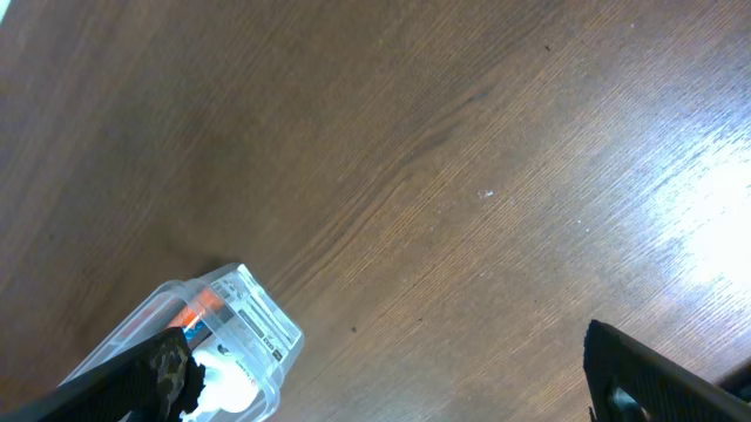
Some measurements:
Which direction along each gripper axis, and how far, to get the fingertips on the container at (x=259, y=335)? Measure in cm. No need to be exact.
left by 10 centimetres, down by 17 centimetres, forward by 19 centimetres
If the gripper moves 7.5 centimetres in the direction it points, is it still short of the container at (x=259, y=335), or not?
yes
